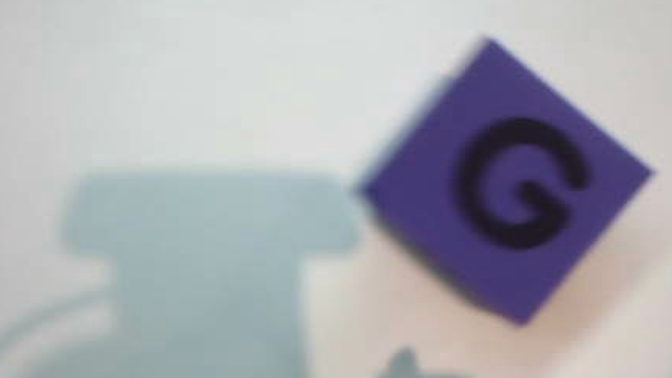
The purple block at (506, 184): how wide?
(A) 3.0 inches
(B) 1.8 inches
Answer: B
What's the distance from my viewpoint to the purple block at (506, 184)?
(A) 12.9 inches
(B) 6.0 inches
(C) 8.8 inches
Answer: B
